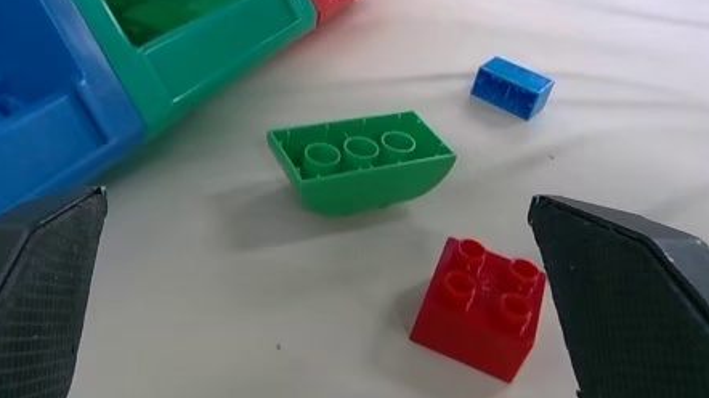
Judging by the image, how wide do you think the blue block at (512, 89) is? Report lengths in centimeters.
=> Side to side, the width of the blue block at (512, 89) is about 2.1 centimetres.
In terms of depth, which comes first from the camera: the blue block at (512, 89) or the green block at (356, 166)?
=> The blue block at (512, 89) and the green block at (356, 166) differ in depth, and the closer of them is the green block.
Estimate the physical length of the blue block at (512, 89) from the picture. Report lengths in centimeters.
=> In real life, the blue block at (512, 89) is about 3.3 centimetres long.
